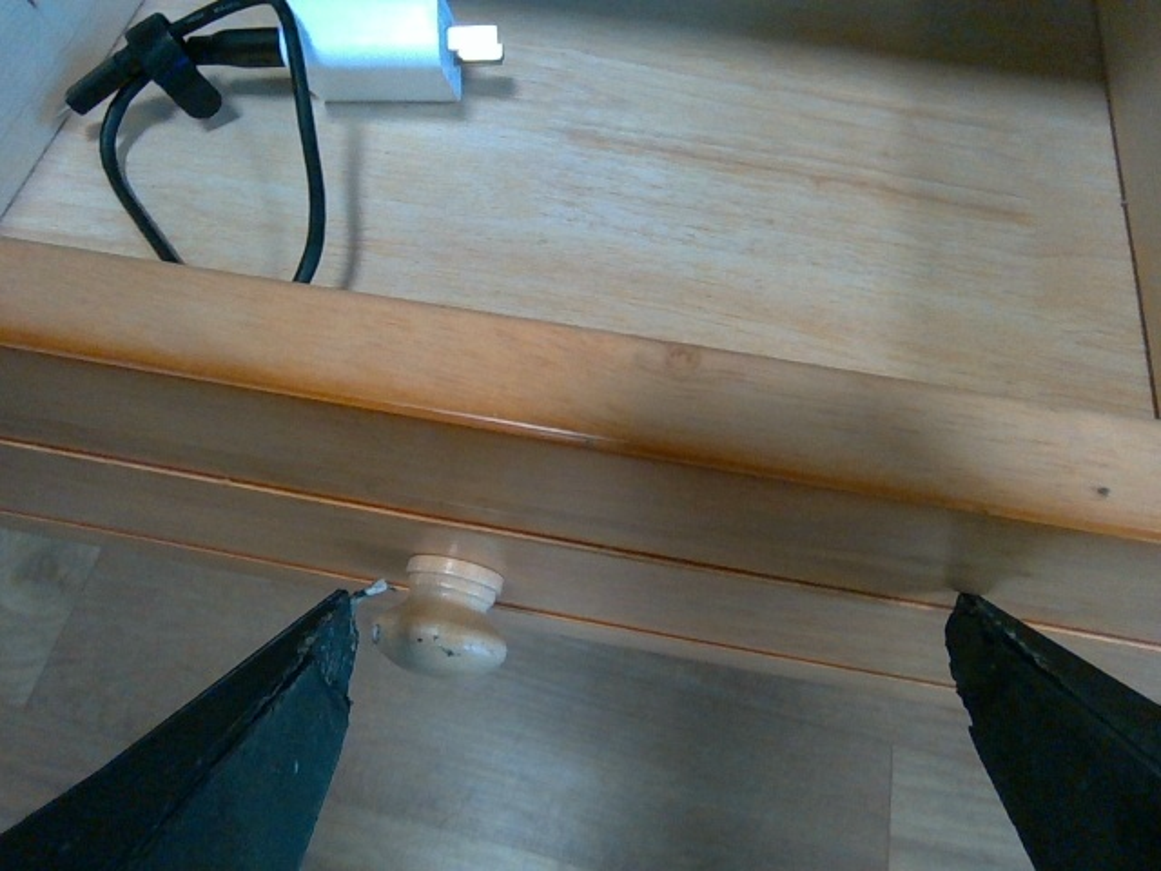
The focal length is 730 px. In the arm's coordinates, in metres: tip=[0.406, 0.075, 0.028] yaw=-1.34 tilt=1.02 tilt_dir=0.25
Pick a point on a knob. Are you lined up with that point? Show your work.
Knob: pixel (439, 619)
Where the gripper would land if lowered straight down: (600, 780)
Error right in the picture ≈ -0.029 m
Error up in the picture ≈ 0.001 m
Picture right, in the arm's axes = (cos(yaw), sin(yaw)) = (cos(-1.34), sin(-1.34)) = (0.229, -0.973)
Picture up, in the arm's axes = (-sin(yaw), cos(yaw)) = (0.973, 0.229)
Move = error right * picture right + error up * picture up = -0.029 * (0.229, -0.973) + 0.001 * (0.973, 0.229) = (-0.006, 0.028) m
Target = tip + move = (0.406, 0.075) + (-0.006, 0.028) = (0.400, 0.103) m
Length of the move = sqrt((-0.006)^2 + 0.028^2) = 0.029 m
Lined up (within 0.02 m)? 0.029 >= 0.02, so no
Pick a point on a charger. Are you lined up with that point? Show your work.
Charger: pixel (372, 44)
Where the gripper would land if lowered straight down: (600, 780)
Error right in the picture ≈ -0.066 m
Error up in the picture ≈ 0.156 m
Picture right, in the arm's axes = (cos(yaw), sin(yaw)) = (cos(-1.34), sin(-1.34)) = (0.229, -0.973)
Picture up, in the arm's axes = (-sin(yaw), cos(yaw)) = (0.973, 0.229)
Move = error right * picture right + error up * picture up = -0.066 * (0.229, -0.973) + 0.156 * (0.973, 0.229) = (0.137, 0.100) m
Target = tip + move = (0.406, 0.075) + (0.137, 0.100) = (0.543, 0.175) m
Length of the move = sqrt(0.137^2 + 0.100^2) = 0.170 m
Lined up (within 0.02 m)? 0.170 >= 0.02, so no
